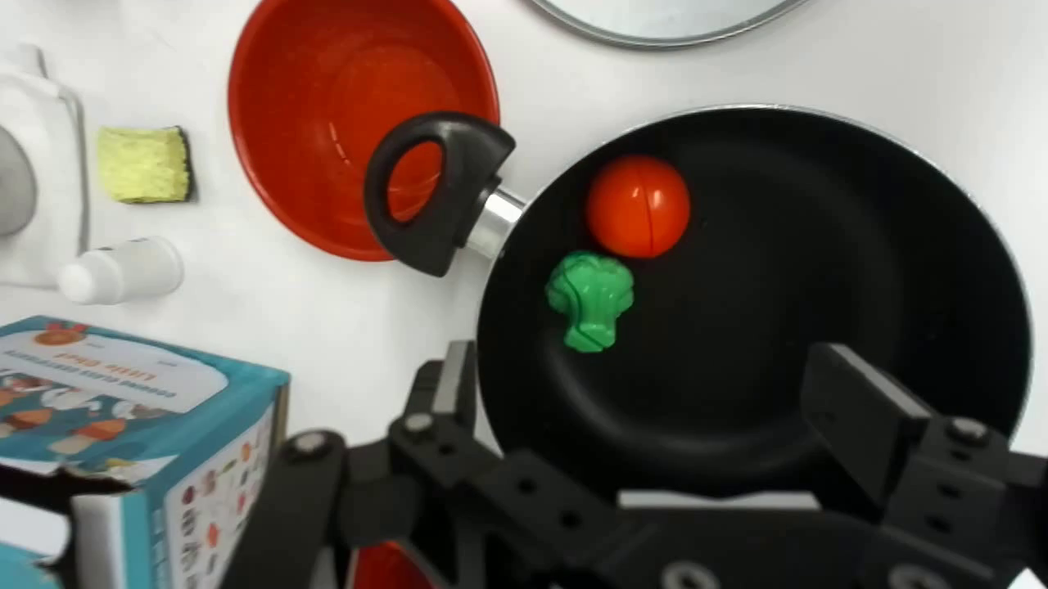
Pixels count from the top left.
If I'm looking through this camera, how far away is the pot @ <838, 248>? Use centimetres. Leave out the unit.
32.6
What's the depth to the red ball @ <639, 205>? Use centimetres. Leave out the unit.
30.6
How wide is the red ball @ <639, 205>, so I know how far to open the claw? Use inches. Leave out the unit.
2.1
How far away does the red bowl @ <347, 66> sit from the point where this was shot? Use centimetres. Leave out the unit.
38.0
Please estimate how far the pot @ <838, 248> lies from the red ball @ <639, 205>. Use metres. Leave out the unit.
0.115
